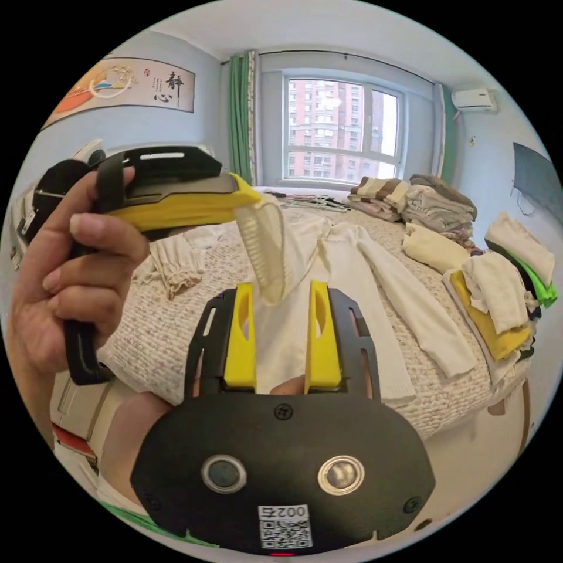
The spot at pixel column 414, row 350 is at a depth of 0.23 meters.
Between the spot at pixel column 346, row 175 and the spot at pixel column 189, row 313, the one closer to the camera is the spot at pixel column 189, row 313.
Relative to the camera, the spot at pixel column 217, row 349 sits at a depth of 0.07 meters.
